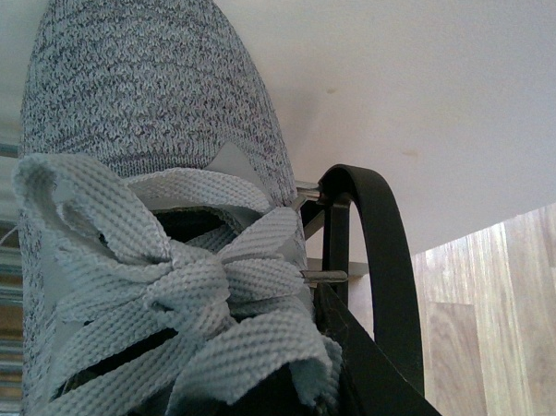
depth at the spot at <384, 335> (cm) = 10.3
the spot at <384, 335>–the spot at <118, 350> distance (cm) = 7.2
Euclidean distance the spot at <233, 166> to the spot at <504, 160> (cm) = 26.0
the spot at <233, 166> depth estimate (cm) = 9.7
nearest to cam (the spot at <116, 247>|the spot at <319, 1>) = spot at <116, 247>
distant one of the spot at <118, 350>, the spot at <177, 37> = spot at <177, 37>
